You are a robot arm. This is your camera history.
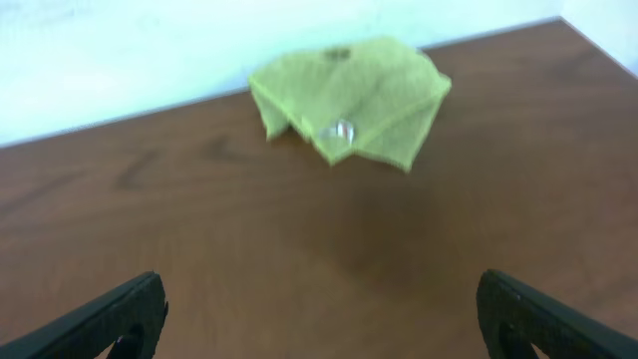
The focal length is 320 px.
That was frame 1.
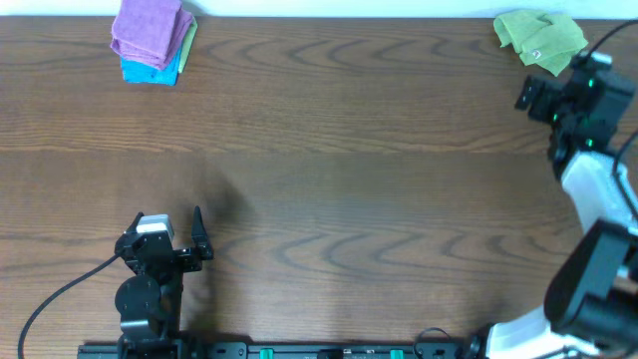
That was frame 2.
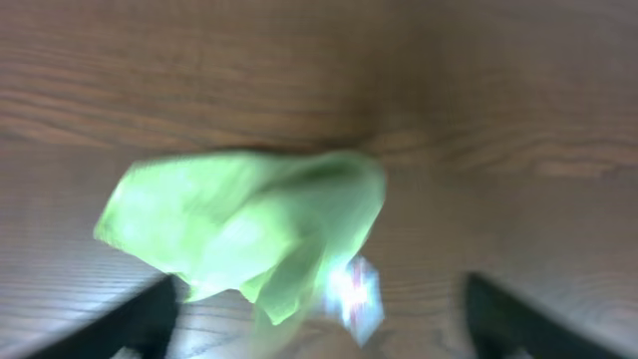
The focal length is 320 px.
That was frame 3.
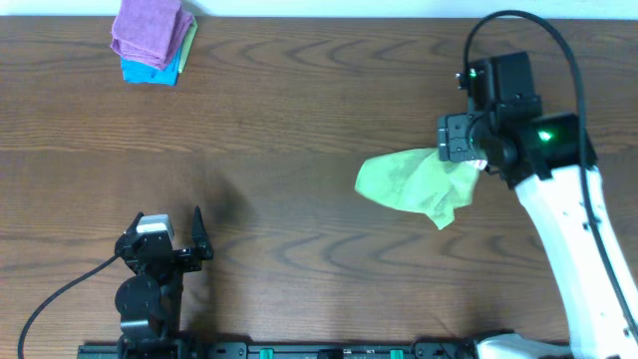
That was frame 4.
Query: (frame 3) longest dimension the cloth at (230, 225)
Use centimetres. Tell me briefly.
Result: Best guess, 26.6cm.
